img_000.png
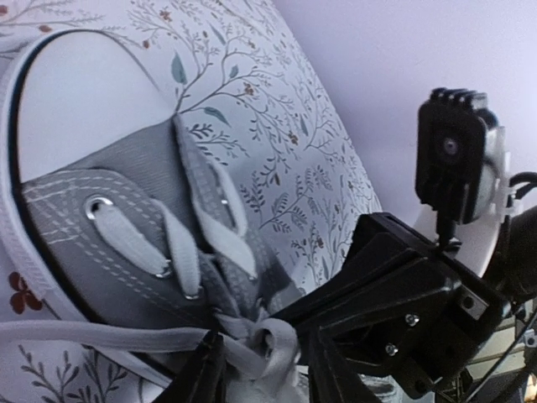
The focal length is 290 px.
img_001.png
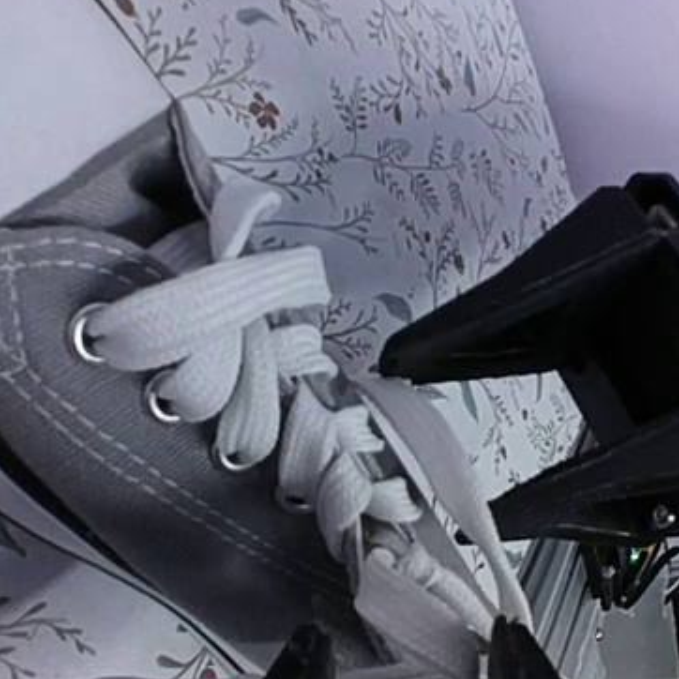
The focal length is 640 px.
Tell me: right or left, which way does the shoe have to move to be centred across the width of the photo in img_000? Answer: right
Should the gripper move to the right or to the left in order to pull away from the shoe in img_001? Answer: right
